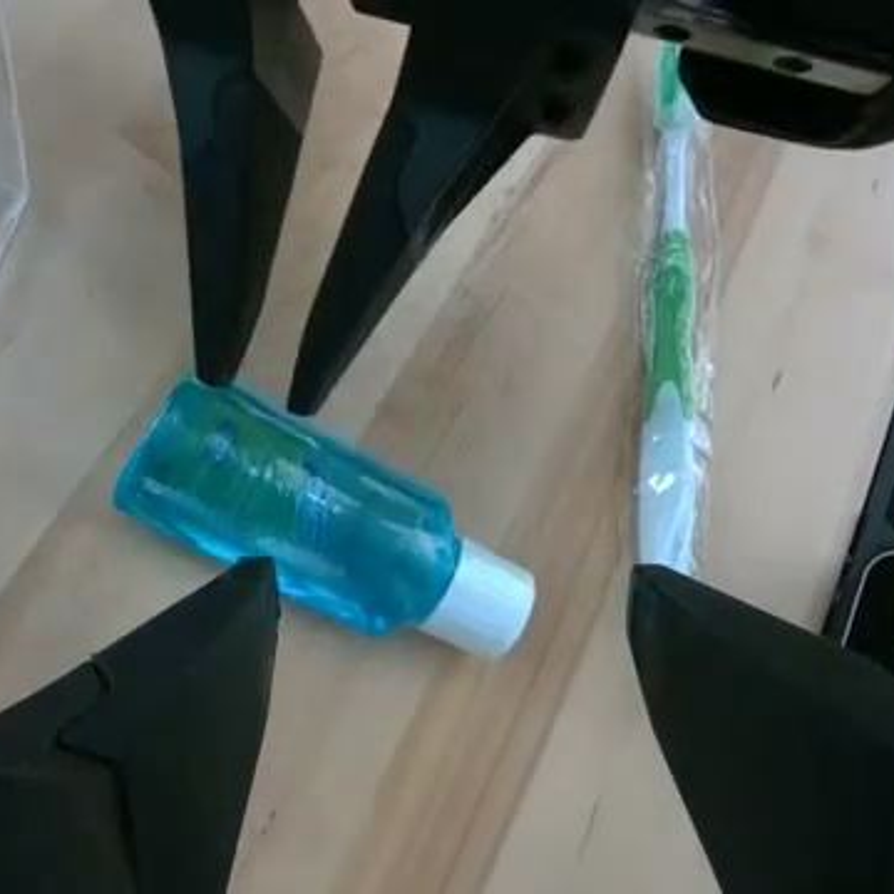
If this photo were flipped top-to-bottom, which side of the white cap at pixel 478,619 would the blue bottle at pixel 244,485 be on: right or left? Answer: left
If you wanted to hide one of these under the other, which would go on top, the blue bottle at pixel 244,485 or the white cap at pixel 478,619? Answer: the blue bottle
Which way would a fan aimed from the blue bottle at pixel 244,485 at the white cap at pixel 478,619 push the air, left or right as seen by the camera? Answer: right
